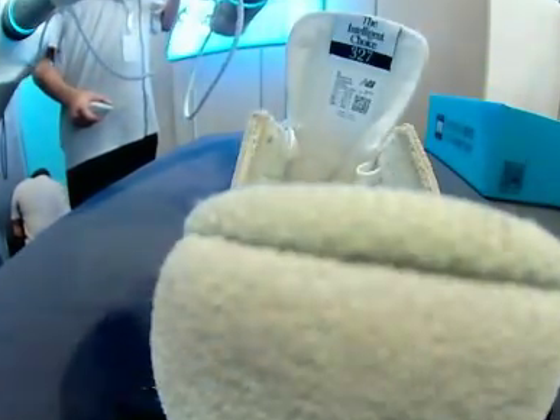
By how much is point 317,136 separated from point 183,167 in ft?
1.601

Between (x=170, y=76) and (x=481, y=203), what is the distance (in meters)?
2.104

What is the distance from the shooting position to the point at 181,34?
5.632 feet

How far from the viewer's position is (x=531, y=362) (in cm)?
2.5

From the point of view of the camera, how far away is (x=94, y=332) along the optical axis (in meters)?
0.172

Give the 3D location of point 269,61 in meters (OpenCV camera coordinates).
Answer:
(-0.101, -0.963, 1.820)

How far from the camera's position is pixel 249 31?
1604 mm

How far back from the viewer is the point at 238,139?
2.712ft

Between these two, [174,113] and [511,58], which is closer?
[511,58]

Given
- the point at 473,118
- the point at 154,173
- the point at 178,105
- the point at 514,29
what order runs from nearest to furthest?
the point at 473,118 → the point at 154,173 → the point at 514,29 → the point at 178,105

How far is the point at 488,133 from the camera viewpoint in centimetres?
35.5

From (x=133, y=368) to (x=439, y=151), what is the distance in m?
0.636

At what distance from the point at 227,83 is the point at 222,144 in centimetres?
130.0

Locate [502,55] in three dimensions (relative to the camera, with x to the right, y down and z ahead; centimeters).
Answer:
(117.0, -95.3, 122.9)

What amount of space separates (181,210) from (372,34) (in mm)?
296

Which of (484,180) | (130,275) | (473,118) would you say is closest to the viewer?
(130,275)

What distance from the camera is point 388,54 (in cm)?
12.5

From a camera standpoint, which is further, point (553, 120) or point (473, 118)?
point (473, 118)

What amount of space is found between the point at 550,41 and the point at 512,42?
1.421 ft

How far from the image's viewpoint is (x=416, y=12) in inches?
56.82

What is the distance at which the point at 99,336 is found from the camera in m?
0.168

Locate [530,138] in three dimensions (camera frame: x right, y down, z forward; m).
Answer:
(0.336, -0.119, 0.313)
